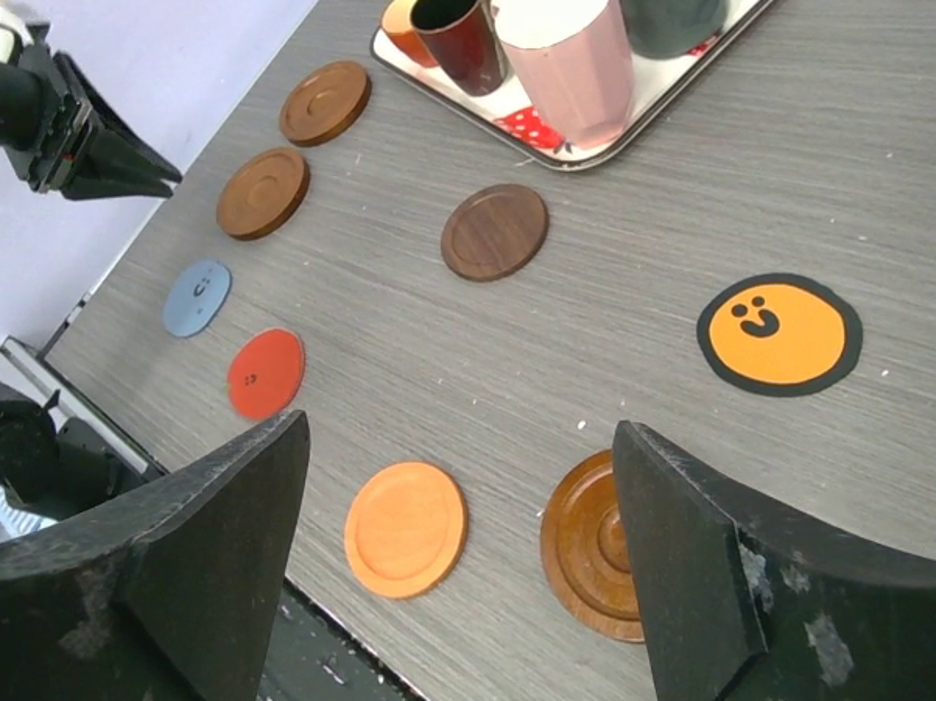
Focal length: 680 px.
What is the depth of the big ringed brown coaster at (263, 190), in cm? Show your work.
Physical size ≈ 10.8 cm
Opposite edges: (225, 232), (301, 156)
Size in the image = √((301 − 225)² + (232 − 156)²) = 107 px
Distance from the camera = focal length × physical size ÷ size in the image = 680 × 10.8 ÷ 107 = 68.6 cm
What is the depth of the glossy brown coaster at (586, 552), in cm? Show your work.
Physical size ≈ 9.1 cm
Opposite edges: (570, 472), (599, 632)
Size in the image = √((599 − 570)² + (632 − 472)²) = 163 px
Distance from the camera = focal length × physical size ÷ size in the image = 680 × 9.1 ÷ 163 = 38.0 cm
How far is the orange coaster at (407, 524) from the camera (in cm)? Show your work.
Physical size ≈ 8.8 cm
Opposite edges: (405, 463), (405, 597)
Size in the image = 597 − 463 = 134 px
Distance from the camera = focal length × physical size ÷ size in the image = 680 × 8.8 ÷ 134 = 44.7 cm
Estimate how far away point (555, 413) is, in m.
0.443
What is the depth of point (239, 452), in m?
0.116
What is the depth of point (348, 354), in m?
0.543
